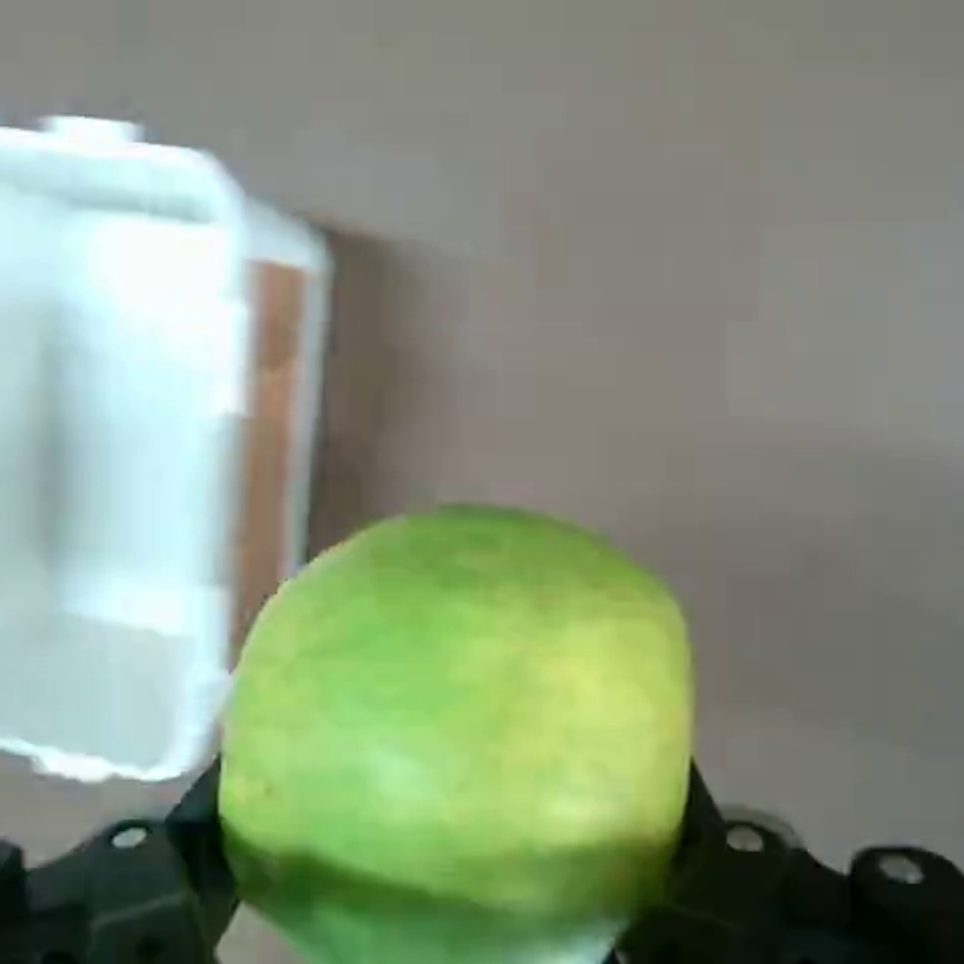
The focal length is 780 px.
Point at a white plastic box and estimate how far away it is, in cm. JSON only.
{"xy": [57, 280], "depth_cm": 35.3}
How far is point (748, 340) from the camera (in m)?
0.324
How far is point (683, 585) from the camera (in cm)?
34.6
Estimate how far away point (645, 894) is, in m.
0.103
